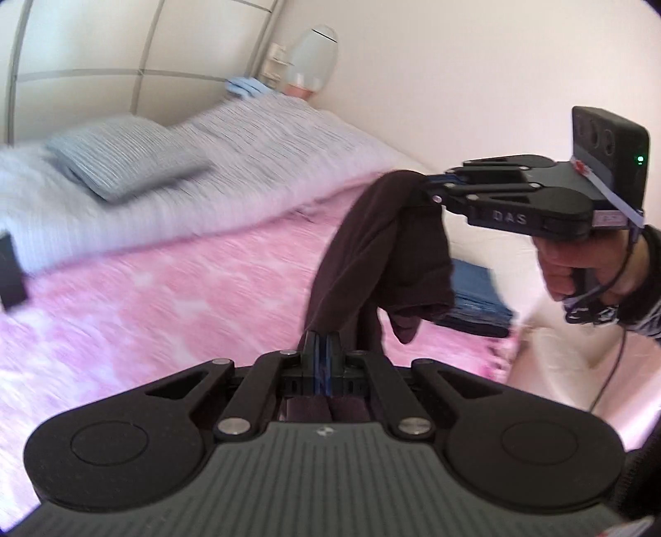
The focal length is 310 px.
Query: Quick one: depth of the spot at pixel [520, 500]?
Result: It's about 0.038 m away.
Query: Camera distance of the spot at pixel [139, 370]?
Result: The camera is 0.443 m from the spot at pixel [139, 370].
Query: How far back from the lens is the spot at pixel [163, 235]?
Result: That's 0.686 m.
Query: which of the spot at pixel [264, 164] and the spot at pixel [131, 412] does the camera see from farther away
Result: The spot at pixel [264, 164] is deeper.
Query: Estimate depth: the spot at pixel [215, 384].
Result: Somewhere near 0.078 m.
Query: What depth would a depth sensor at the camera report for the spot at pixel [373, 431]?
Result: Roughly 0.063 m from the viewpoint.
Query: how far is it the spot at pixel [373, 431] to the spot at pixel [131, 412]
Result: Roughly 0.058 m in a straight line.
